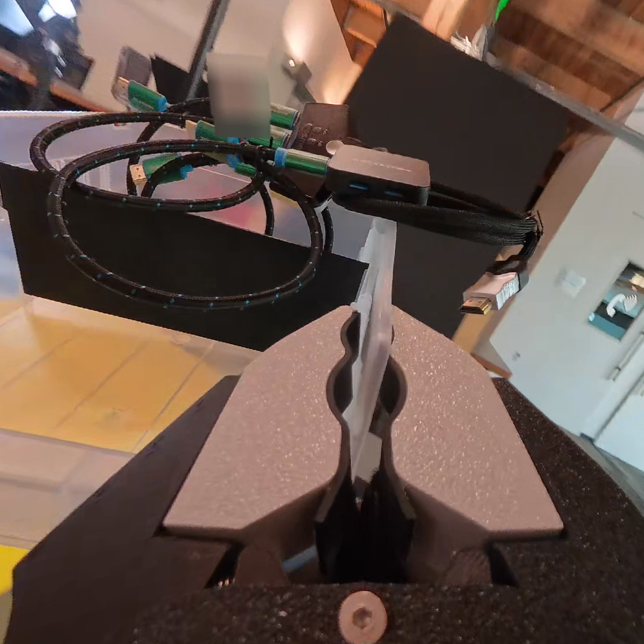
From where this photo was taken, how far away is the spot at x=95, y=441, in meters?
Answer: 0.188
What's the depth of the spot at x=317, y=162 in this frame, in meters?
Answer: 0.244
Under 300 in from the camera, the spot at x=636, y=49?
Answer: Yes.
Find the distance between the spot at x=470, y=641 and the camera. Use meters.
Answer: 0.045
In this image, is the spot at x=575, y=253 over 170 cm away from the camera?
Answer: Yes.
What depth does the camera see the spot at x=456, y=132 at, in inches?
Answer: 21.7
